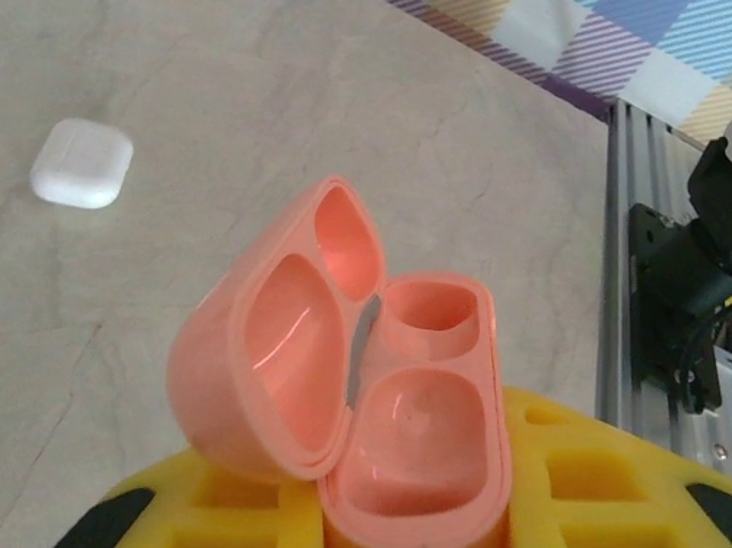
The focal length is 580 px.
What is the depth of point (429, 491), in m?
0.065
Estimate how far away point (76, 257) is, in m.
0.299
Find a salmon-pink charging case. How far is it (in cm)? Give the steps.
Pixel: (409, 458)
Opposite edges: (222, 280), (507, 495)
Apparent size = √((507 - 222)² + (495 - 280)²) = 357 px
Real size ≈ 3.9 cm
Depth = focal length · real size / apparent size = 580 · 3.9 / 357 = 6.3 cm
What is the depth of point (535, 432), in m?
0.073
